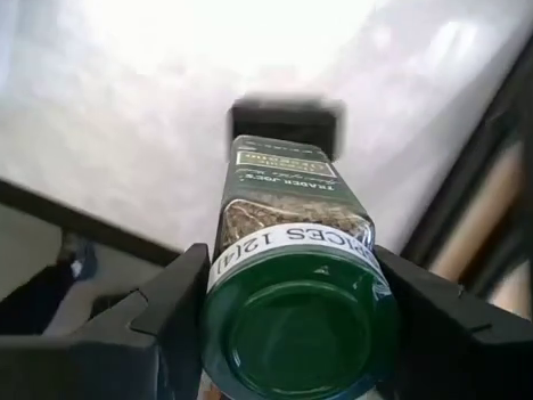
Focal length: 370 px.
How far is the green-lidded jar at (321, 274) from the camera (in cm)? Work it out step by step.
True size ≈ 3.8 cm
Opposite edges: (212, 265), (385, 280)
Apparent size = sqrt((385 - 212)^2 + (280 - 265)^2) = 174 px
Distance from the camera = focal length * true size / apparent size = 370 * 3.8 / 174 = 8.1 cm
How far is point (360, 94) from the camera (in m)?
0.260
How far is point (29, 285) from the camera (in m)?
0.314
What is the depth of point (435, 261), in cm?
28.0
